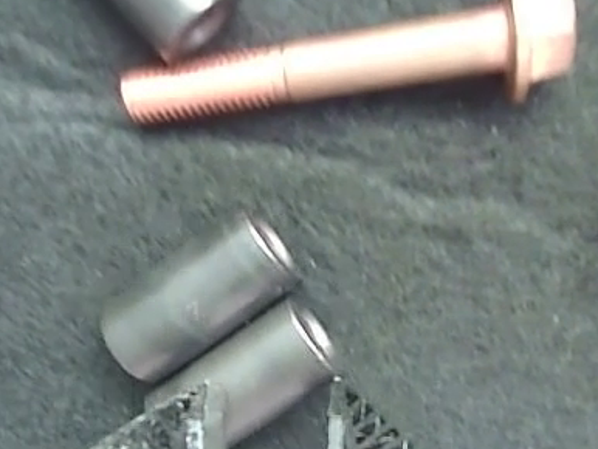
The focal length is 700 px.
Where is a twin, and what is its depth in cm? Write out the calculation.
Position in the image: (194, 304)
Edges: (169, 258), (224, 337)
Apparent size = sqrt((224 - 169)**2 + (337 - 258)**2) = 96 px
Real size ~ 2.0 cm
Depth = focal length * real size / apparent size = 700 * 2.0 / 96 = 14.6 cm
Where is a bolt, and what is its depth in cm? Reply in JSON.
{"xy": [363, 56], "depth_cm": 13.0}
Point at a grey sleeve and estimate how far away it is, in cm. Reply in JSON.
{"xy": [247, 375], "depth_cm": 13.9}
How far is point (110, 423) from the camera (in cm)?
15.6
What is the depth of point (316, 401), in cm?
15.1
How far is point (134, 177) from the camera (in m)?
0.146
